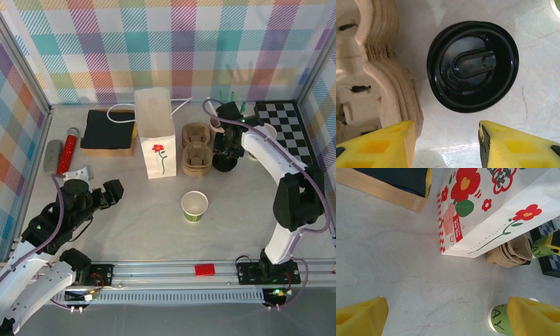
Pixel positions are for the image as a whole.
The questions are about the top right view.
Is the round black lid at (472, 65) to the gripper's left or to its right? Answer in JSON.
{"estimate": "right"}
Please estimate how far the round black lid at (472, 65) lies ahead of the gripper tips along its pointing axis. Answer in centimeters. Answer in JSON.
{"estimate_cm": 9.0}
